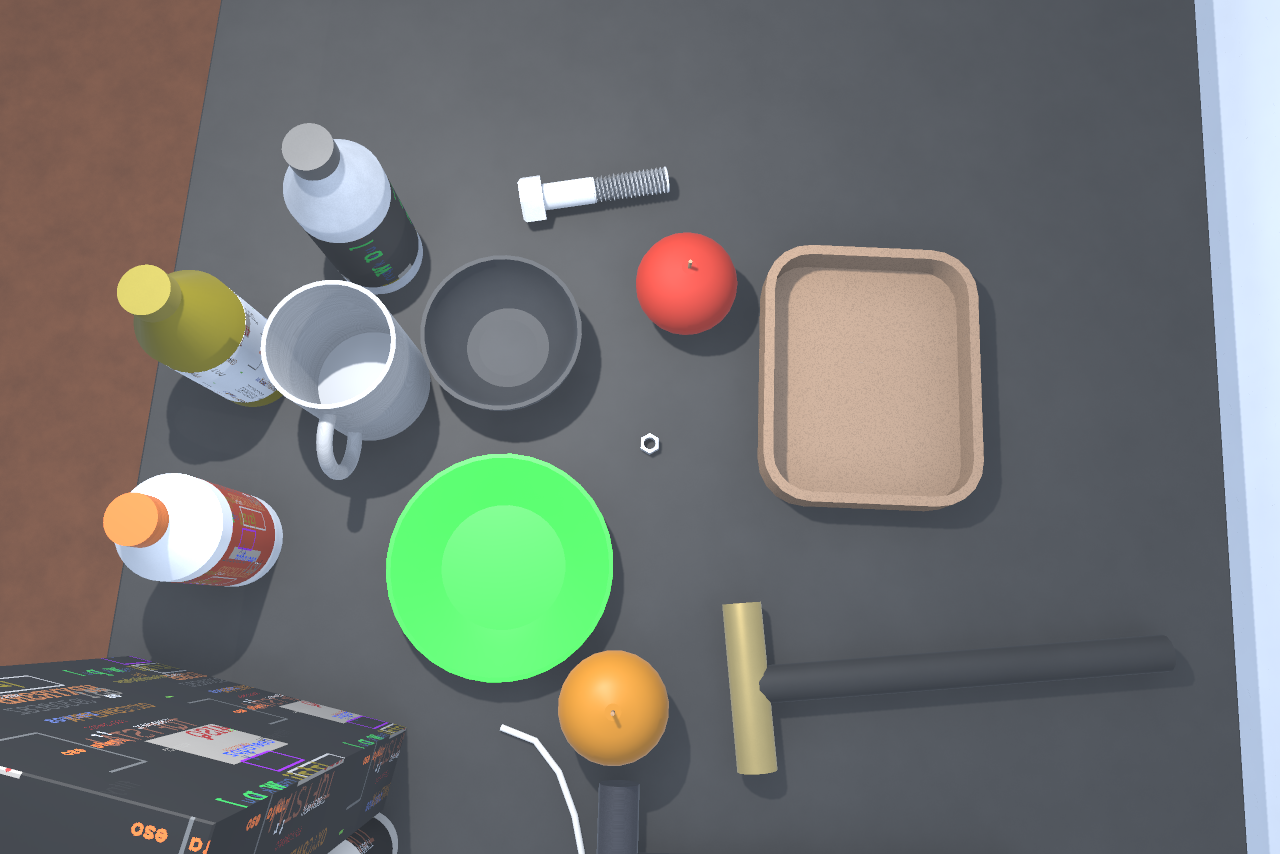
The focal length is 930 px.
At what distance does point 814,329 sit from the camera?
693mm

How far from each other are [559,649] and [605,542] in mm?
78

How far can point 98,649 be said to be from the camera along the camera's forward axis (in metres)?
1.340

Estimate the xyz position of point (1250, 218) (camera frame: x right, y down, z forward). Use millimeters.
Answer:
(477, -163, 728)

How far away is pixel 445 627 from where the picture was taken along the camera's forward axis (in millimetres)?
638

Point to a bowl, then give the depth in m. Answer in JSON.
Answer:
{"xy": [501, 333], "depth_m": 0.687}

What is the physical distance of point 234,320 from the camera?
57.3 centimetres

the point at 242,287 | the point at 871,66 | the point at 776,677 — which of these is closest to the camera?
the point at 776,677

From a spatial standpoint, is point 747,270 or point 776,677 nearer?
point 776,677

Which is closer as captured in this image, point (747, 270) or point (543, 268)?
point (543, 268)

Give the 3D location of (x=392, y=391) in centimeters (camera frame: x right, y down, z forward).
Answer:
(-16.0, -2.3, 60.2)

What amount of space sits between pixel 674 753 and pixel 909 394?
1.003ft

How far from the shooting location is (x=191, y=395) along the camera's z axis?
2.227ft

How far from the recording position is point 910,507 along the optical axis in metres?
0.652

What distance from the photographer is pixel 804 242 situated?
710 mm

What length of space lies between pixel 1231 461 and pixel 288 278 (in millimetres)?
742

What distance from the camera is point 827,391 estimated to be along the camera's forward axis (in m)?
0.683

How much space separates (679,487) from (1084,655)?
0.295m
